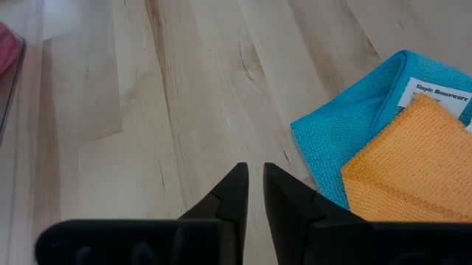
For alignment with the blue towel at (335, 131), what lateral step should the arm take? Roughly is fine.
right 0.06 metres
how far in front of the tool tip is the white label at (453, 99), along the approach
Roughly is fine.
0.05 metres
Sideways adjustment for the white label at (453, 99)? Roughly is fine.
right 0.12 metres
Robot, how far forward along the approach axis is the blue towel from your fingertips? Roughly is fine.
0.06 metres
